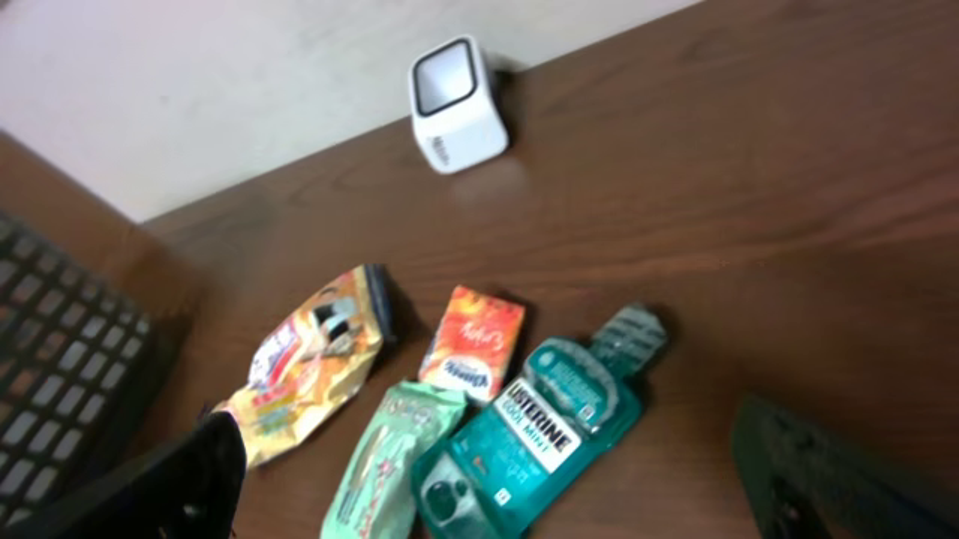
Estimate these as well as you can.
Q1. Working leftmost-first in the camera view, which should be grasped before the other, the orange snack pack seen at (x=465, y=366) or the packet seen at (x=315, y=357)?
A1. the packet

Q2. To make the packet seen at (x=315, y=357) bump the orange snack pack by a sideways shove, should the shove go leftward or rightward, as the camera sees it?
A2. rightward

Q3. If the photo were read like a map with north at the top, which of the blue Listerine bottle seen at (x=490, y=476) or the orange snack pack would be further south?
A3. the blue Listerine bottle

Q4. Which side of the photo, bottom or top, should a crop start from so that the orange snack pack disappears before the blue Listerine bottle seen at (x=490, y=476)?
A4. top

